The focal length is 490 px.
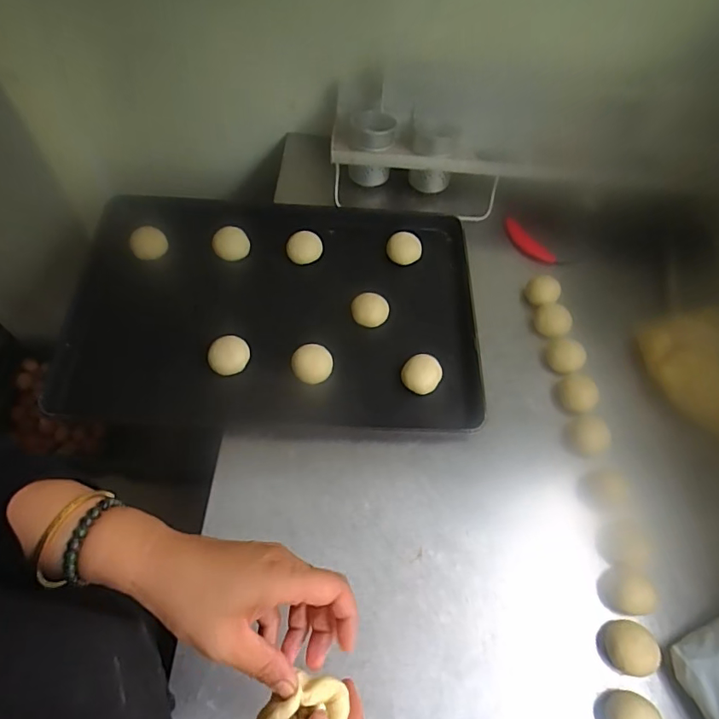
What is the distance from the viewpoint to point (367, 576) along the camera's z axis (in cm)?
60.1

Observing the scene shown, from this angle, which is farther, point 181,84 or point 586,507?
point 181,84

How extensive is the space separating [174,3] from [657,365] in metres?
0.886

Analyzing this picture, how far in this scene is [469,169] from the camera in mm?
854

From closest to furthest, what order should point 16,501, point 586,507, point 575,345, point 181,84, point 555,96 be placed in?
1. point 16,501
2. point 586,507
3. point 575,345
4. point 555,96
5. point 181,84

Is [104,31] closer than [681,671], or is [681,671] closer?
[681,671]

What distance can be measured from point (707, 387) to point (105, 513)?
0.772m

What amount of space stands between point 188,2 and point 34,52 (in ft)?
1.364

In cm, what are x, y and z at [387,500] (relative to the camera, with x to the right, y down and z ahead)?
(3.7, 18.5, 64.6)

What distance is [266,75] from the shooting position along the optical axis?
33.52 inches

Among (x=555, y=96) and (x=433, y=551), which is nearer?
(x=433, y=551)

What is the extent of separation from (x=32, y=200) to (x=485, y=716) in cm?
111.9

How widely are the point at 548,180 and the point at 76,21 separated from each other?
0.866 meters

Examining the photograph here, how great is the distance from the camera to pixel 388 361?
743mm

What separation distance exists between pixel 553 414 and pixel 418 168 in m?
0.470

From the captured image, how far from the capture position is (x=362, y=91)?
2.890 feet

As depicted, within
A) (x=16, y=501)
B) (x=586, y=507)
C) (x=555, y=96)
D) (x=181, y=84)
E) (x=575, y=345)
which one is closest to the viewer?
(x=16, y=501)

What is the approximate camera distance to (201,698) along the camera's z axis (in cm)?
53.2

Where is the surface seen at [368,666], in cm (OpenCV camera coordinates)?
(1.0, 34.7, 55.5)

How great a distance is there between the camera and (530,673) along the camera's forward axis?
0.568m

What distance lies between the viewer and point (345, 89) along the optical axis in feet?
2.847

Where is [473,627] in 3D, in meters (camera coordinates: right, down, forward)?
(0.136, 0.318, 0.586)

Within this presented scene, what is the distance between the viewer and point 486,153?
83.0 centimetres
